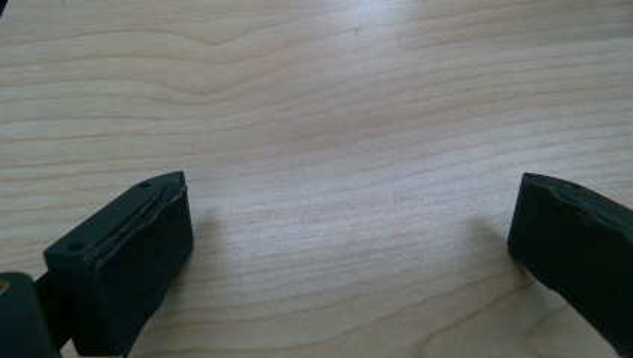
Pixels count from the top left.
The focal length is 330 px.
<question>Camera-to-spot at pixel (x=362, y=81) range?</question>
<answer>Roughly 12.4cm.</answer>
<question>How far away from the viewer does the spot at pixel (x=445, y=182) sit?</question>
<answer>Roughly 10.6cm.</answer>
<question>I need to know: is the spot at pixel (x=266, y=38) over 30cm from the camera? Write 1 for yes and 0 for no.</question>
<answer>0</answer>
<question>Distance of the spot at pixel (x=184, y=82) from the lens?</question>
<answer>Roughly 12.3cm.</answer>
